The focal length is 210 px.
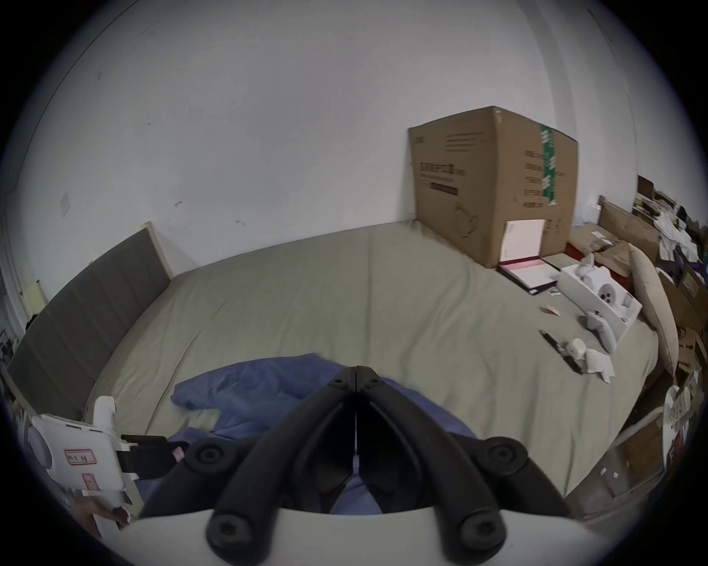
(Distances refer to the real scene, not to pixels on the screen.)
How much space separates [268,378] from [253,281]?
18.26 inches

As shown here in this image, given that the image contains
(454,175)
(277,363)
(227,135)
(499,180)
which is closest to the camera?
(277,363)

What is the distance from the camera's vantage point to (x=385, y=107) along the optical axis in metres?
0.77

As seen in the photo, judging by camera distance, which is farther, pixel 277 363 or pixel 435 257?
pixel 435 257

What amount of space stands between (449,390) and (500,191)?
0.53 m

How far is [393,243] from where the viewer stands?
821mm

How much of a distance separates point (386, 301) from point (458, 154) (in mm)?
566

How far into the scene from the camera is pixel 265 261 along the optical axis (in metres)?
0.87

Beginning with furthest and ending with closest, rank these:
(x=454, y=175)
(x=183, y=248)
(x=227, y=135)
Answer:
1. (x=183, y=248)
2. (x=227, y=135)
3. (x=454, y=175)

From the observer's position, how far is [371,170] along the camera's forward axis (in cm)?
94.0

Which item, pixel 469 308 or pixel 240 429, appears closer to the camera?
pixel 240 429

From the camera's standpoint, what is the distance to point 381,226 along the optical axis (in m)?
1.03

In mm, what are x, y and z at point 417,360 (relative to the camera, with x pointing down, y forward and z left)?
(142, 359, -118)

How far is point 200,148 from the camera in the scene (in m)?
0.71

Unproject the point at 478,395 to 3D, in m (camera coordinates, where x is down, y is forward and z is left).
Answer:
(0.185, 0.273, -0.205)

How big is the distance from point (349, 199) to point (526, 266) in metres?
0.84

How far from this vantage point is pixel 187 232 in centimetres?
90.7

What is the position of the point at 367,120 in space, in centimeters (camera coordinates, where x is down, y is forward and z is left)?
(-77.7, 80.1, -6.4)

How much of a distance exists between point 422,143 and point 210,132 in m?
1.02

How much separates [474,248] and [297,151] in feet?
2.83

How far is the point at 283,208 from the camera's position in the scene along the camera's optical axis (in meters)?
0.96

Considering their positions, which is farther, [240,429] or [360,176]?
[360,176]

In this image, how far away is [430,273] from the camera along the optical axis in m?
0.60
